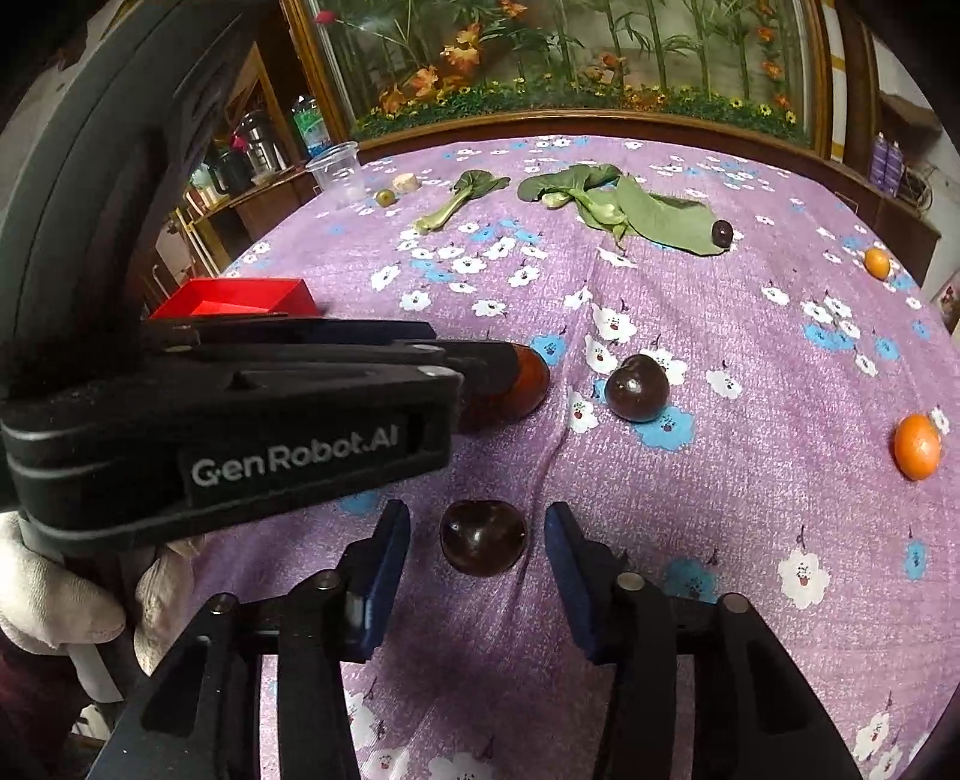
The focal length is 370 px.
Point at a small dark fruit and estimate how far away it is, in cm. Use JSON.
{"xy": [721, 234], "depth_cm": 20.9}
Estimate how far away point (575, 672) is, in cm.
9.2
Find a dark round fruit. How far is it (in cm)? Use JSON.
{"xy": [481, 534], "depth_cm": 10.9}
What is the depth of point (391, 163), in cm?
54.4
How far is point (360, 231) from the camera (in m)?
0.344
